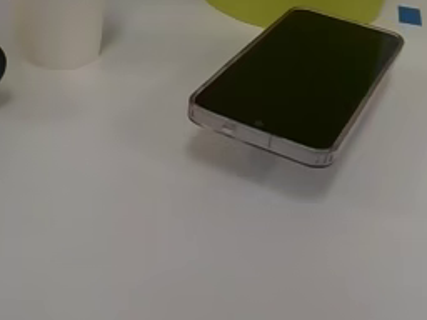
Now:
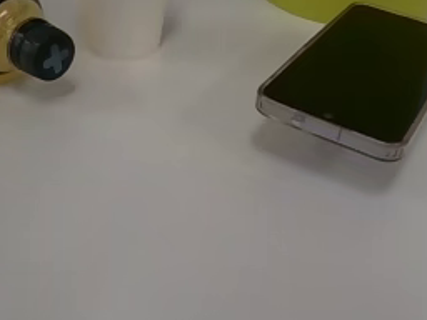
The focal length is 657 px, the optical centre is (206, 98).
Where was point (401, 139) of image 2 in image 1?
[331, 145]
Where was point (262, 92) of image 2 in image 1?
[194, 101]
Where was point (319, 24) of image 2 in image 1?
[259, 28]
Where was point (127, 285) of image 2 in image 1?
[51, 302]
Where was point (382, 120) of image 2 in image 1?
[314, 126]
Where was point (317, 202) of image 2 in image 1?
[251, 210]
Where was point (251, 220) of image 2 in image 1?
[182, 231]
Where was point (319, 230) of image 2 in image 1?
[251, 239]
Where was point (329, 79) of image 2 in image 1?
[263, 85]
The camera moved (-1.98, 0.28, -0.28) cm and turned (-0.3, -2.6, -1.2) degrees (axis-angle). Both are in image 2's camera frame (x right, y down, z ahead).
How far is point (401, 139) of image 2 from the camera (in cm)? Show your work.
Match in image 1: (331, 145)
Lens distortion: small
Corrected for the turn = (331, 145) rotated by (0.3, 2.6, 1.2) degrees = (361, 145)
Parallax in x = 361 - 401 = -40 px
Pixels from centre = 361 - 206 = 155 px
Depth = (focal length * move right - pixels from centre * move ahead) / parallax = (657 * (-1.98) - 155 * (-0.28)) / (-40) = (-1300.86 - (-43.4)) / (-40) = -1257.46 / (-40) = 31.4 cm
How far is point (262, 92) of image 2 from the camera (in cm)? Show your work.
Match in image 1: (194, 101)
Lens distortion: small
Corrected for the turn = (194, 101) rotated by (0.3, 2.6, 1.2) degrees = (224, 98)
Parallax in x = 224 - 262 = -38 px
Pixels from centre = 224 - 206 = 18 px
Depth = (focal length * move right - pixels from centre * move ahead) / parallax = (657 * (-1.98) - 18 * (-0.28)) / (-38) = (-1300.86 - (-5.04)) / (-38) = -1295.82 / (-38) = 34.1 cm
